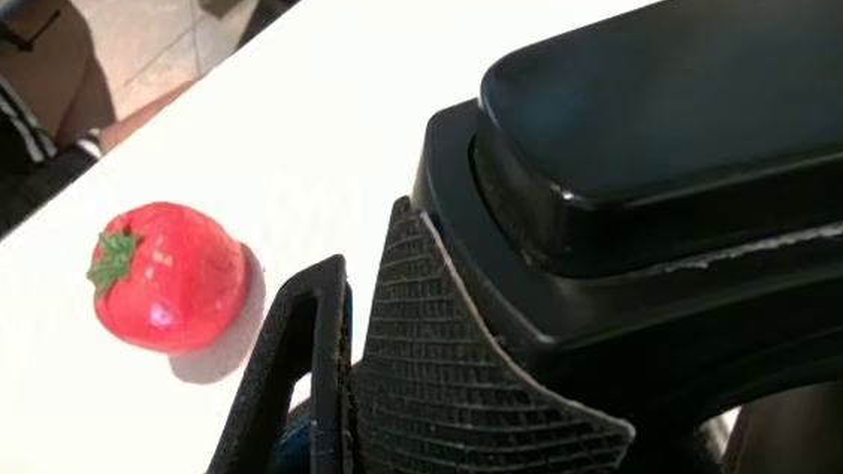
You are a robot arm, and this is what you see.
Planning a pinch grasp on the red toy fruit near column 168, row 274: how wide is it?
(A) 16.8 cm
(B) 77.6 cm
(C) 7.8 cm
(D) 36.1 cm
C
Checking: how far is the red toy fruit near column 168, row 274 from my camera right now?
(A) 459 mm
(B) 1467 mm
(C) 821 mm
A
